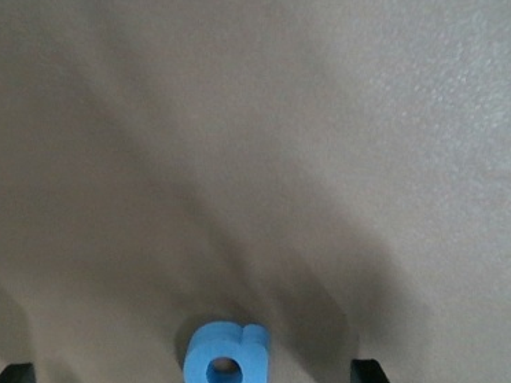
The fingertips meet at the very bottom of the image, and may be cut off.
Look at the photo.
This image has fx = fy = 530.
[request] gripper has to go left to reach the small blue letter at (228, 354)? True or false?
[reply] false
[request] In the wrist cam view, is the small blue letter at (228, 354) up or down from where the gripper points, and by how much in centimetres? Tell me briefly.
[reply] Just 1.2 cm up.
